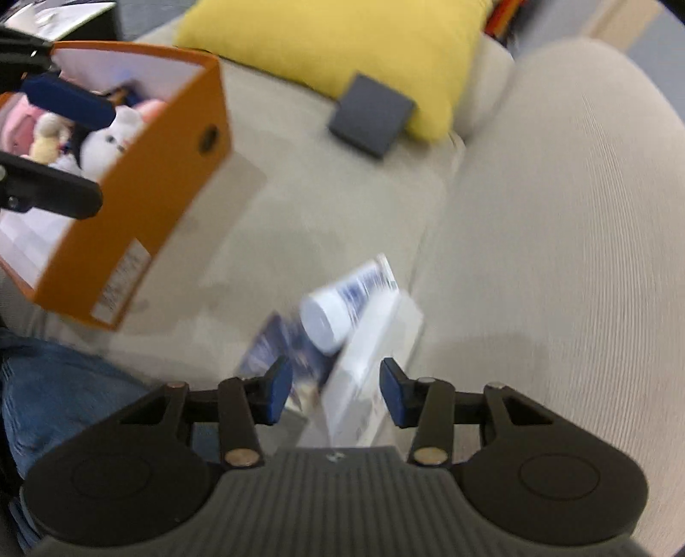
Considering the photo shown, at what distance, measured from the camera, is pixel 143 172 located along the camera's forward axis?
0.17m

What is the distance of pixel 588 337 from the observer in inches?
4.86

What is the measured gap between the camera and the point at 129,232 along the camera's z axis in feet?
0.60

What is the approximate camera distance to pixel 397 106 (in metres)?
0.28

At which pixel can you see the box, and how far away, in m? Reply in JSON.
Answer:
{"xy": [141, 206], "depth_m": 0.183}

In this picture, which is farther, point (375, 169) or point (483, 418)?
point (375, 169)

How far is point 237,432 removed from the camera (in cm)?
6.5

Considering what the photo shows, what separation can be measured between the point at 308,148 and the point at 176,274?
162mm

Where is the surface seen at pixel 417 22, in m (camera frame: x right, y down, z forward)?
(0.084, -0.286, 0.246)

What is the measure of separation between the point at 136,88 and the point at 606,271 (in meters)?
0.40

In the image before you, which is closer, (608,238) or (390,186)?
(608,238)

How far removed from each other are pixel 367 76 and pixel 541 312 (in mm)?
268

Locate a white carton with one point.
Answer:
[367, 369]

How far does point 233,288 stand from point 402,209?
16.4 centimetres

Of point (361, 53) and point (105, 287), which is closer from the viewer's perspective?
point (105, 287)

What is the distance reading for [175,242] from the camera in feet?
0.76

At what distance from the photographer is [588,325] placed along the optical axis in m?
0.13

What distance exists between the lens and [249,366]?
21.4 centimetres

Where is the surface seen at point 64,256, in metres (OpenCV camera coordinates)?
(-0.152, -0.019, 0.130)
